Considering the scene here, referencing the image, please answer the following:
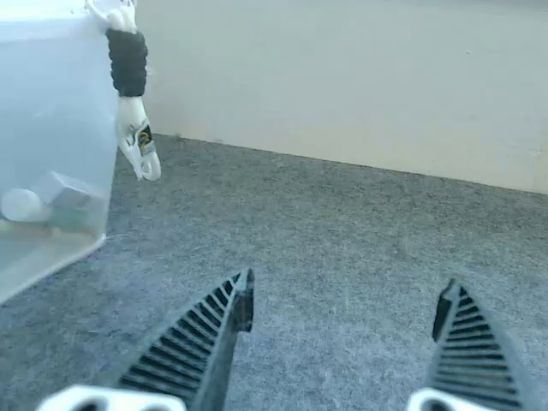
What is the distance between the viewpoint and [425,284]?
1.156 ft

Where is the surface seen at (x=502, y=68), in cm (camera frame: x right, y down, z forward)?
(23.4, -14.8, 41.4)

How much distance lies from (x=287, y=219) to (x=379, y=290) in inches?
4.97

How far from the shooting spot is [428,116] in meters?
0.46

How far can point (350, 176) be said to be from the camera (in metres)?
0.49

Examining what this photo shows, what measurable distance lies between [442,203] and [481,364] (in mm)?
391

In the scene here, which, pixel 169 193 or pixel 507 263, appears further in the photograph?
pixel 169 193

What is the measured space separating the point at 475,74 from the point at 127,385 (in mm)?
461

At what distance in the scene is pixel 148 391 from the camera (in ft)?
0.25

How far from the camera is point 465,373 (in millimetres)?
92

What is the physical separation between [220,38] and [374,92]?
197 mm

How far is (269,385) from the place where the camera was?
26.7 cm

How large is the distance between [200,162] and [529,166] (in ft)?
1.34

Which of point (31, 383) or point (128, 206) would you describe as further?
point (128, 206)

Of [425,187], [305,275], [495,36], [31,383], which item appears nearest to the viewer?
[31,383]

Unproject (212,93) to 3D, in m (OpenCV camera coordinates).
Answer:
(-0.094, -0.148, 0.510)

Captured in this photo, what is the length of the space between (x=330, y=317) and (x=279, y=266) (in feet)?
0.23

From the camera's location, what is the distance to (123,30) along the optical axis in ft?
0.61

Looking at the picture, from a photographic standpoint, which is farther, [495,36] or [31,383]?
[495,36]

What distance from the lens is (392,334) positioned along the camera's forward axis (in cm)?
30.8

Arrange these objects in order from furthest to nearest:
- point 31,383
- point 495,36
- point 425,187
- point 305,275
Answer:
point 425,187
point 495,36
point 305,275
point 31,383

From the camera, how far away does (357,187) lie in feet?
1.56

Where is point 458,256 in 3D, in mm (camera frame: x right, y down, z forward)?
(173, 50, 385)
